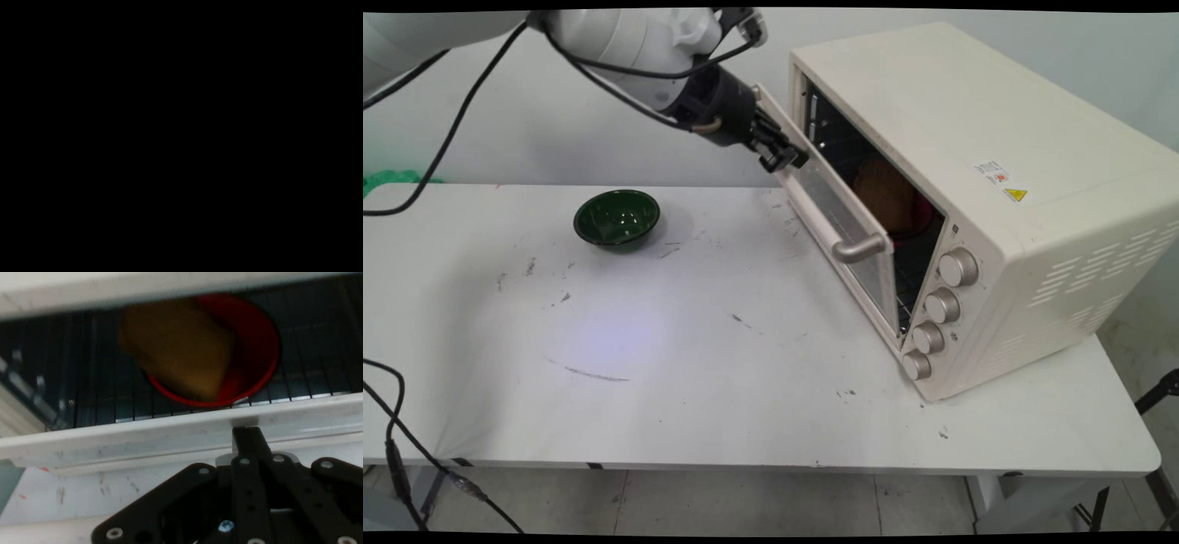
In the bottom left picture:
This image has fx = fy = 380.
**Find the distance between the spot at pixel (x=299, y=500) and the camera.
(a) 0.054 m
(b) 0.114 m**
b

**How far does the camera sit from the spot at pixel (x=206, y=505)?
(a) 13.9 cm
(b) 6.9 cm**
a

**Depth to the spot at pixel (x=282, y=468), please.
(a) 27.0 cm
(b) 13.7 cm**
b

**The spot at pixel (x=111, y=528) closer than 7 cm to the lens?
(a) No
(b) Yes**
a

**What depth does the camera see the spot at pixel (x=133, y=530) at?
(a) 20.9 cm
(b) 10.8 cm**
b

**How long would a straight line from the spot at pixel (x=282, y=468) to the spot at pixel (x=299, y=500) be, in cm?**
2.4 cm.

